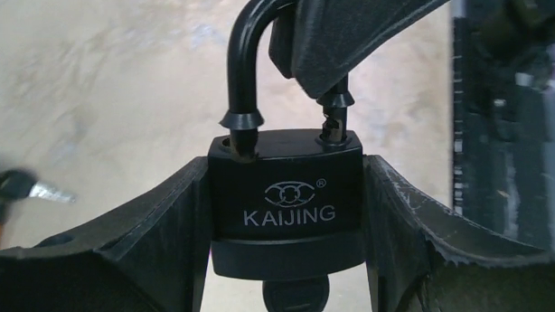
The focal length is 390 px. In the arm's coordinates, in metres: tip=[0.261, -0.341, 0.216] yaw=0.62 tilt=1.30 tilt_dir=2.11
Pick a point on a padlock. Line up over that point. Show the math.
Padlock: pixel (286, 173)
Spot straight below the gripper: (291, 165)
Gap right in the image ≈ -0.007 m
Gap up in the image ≈ -0.010 m
Image right, in the arm's axes = (cos(yaw), sin(yaw)) = (cos(0.62), sin(0.62)) = (0.814, 0.581)
Image up, in the arm's axes = (-sin(yaw), cos(yaw)) = (-0.581, 0.814)
Move = gap right × image right + gap up × image up = -0.007 × (0.814, 0.581) + (-0.010) × (-0.581, 0.814) = (0.000, -0.012) m
New position = tip + move = (0.261, -0.341) + (0.000, -0.012) = (0.261, -0.353) m
Distance to move = √(0.000² + (-0.012)²) = 0.012 m
Lined up before moving (within 0.02 m)? 0.012 < 0.02, so yes
